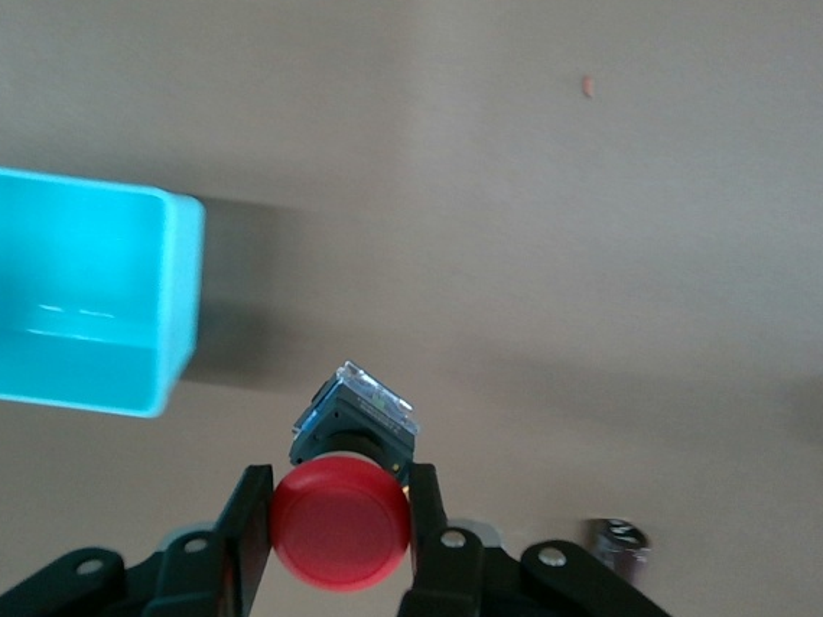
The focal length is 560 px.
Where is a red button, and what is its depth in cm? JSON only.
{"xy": [340, 510], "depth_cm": 13.9}
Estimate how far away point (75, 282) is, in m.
0.33
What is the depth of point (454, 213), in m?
0.32
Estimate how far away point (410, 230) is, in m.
0.32
